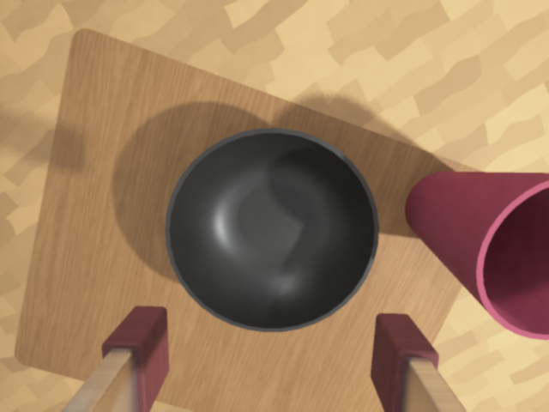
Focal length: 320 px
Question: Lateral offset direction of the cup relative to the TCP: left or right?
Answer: Right, as far as I can tell.

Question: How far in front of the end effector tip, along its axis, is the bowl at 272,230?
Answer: 15.5 cm forward.

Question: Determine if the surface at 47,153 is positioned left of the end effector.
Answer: Yep.

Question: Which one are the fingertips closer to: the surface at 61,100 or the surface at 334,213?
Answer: The nearer one: the surface at 334,213.

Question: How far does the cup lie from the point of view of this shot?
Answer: It's roughly 21.2 cm from the lens.

